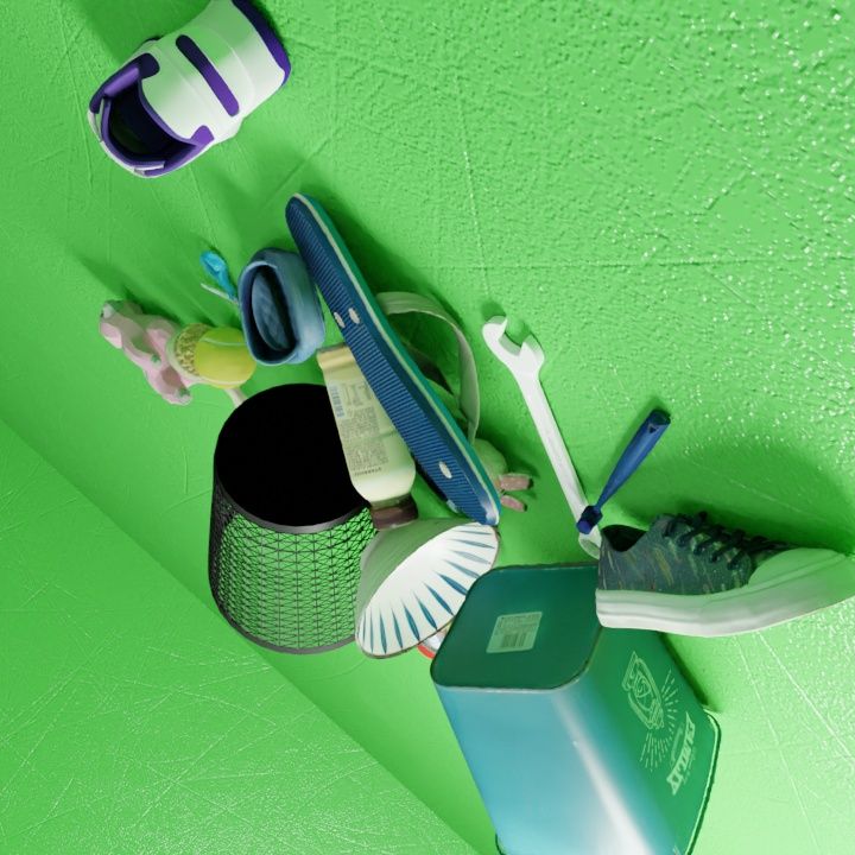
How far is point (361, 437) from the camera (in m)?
0.90
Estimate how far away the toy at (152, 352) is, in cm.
131.8
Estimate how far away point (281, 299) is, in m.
0.88
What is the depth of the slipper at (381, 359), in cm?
84.9
